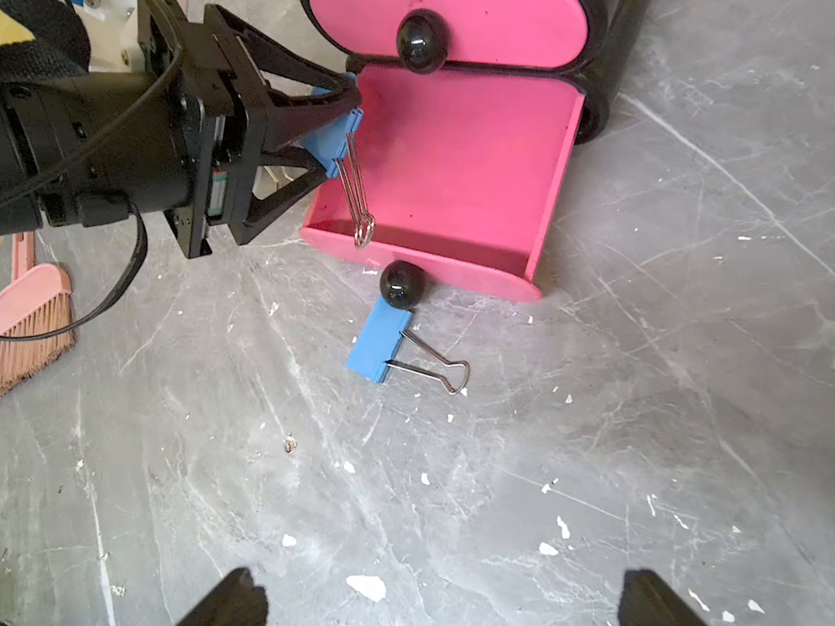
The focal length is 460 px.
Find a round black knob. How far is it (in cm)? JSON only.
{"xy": [421, 34], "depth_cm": 25.6}
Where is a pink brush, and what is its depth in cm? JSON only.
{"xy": [29, 308], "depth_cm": 46.4}
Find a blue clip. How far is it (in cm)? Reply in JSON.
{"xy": [385, 329], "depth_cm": 31.7}
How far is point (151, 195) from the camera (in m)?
0.21
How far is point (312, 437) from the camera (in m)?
0.32
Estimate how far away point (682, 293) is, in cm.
27.1
